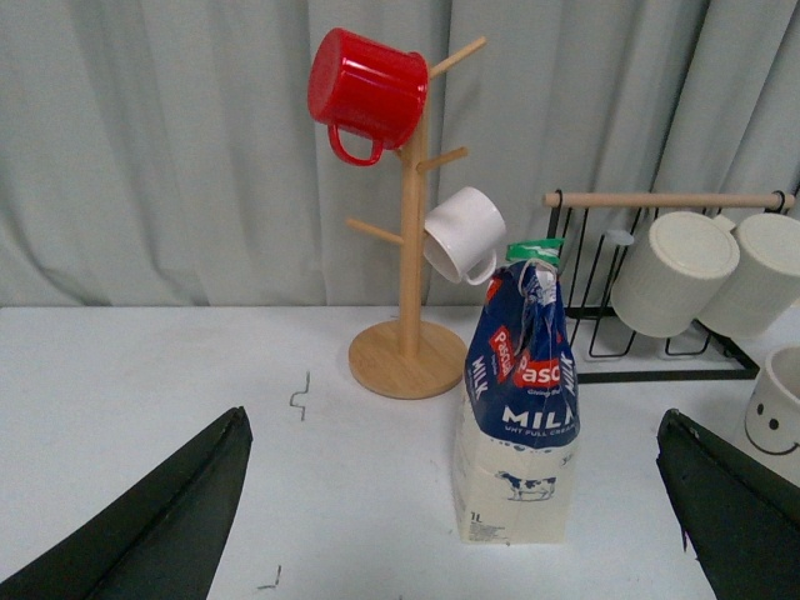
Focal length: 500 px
| the cup near 465,228 L/R of the jaws | Right |
| the cup near 465,228 offset from the gripper tips along pointing direction | 346 mm |
